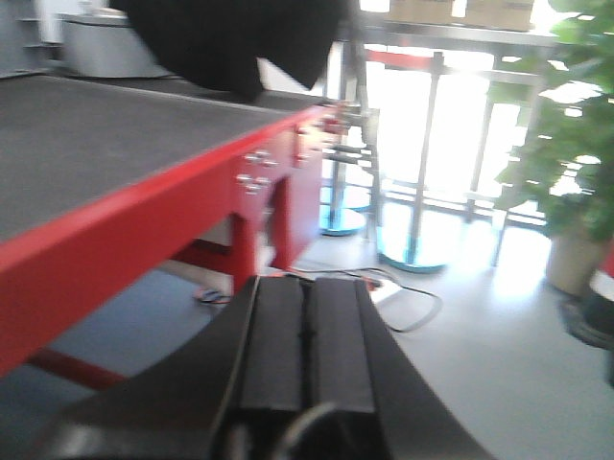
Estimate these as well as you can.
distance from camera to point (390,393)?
78 millimeters.
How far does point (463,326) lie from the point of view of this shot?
1777 millimeters.
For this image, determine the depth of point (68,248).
447 millimeters.
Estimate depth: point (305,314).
103 millimeters.
